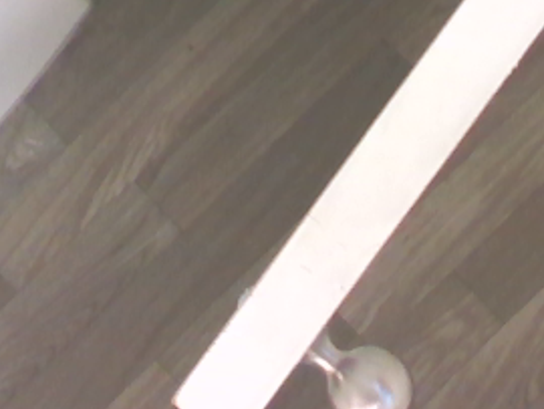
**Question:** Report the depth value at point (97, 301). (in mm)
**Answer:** 1095

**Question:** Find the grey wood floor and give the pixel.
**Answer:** (99, 238)

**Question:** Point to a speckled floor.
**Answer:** Not in frame.

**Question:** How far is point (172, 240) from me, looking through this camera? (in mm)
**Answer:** 1091

